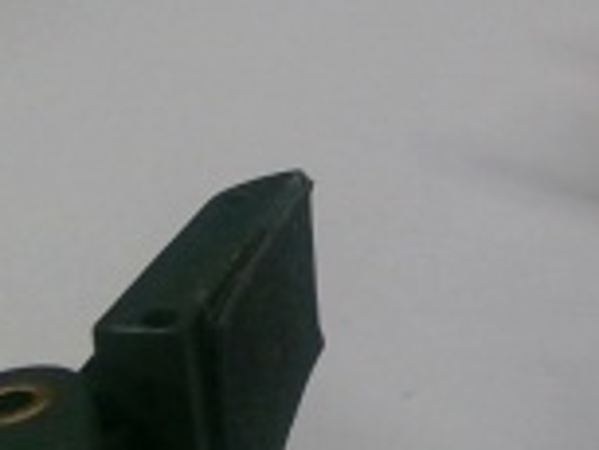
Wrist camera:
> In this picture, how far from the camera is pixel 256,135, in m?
Depth: 0.293 metres.
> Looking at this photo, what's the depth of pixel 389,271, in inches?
I'd estimate 9.0 inches.
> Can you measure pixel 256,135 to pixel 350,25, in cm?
It's about 8.4 centimetres.
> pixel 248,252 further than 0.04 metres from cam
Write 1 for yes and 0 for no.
1
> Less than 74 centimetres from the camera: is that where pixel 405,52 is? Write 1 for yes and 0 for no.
1
